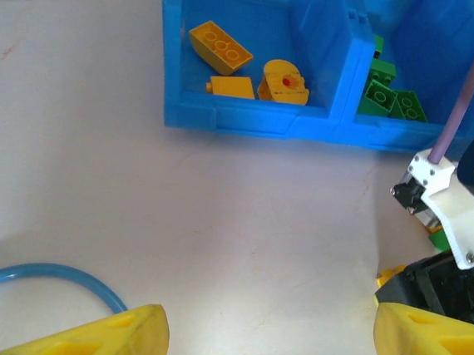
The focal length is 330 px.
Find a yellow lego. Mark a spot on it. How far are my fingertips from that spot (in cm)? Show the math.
Where the fingertips would meet: pixel (271, 320), depth ≈ 9.4 cm
Yellow lego: pixel (216, 47), depth ≈ 33.2 cm
Forward = object depth - fingertip depth = 33.2 - 9.4 = 23.8 cm
Right of the fingertips ≈ -5.2 cm
Down from the fingertips ≈ -18.9 cm
Distance = sqrt(forward^2 + right^2 + down^2) = sqrt(23.8^2 + (-5.2)^2 + (-18.9)^2) = 30.8 cm
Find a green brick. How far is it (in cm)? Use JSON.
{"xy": [378, 99], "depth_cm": 34.7}
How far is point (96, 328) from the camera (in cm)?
7.6
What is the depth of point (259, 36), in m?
0.388
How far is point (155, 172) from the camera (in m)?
0.288
